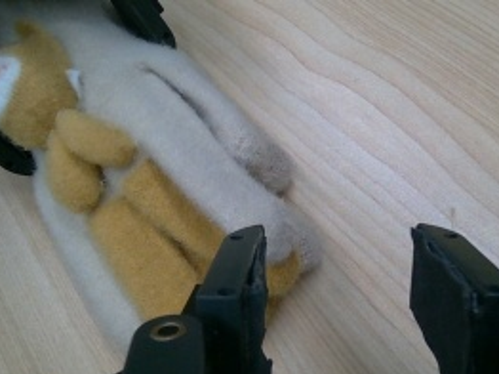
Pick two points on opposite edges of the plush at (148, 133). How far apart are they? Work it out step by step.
Actual size ≈ 8.3 cm
Opposite edges: (36, 197), (220, 92)
Apparent size = √((220 - 36)² + (197 - 92)²) = 212 px
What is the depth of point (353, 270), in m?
0.16
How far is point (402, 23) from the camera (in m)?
0.20
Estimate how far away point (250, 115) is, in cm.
18.8
